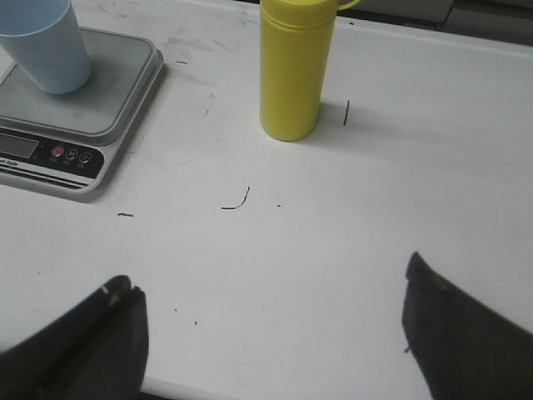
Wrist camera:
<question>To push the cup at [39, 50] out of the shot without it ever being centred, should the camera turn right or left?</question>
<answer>right</answer>
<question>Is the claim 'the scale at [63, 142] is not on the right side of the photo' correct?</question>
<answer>yes</answer>
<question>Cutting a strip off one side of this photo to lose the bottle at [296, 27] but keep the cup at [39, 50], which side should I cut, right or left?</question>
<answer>right</answer>
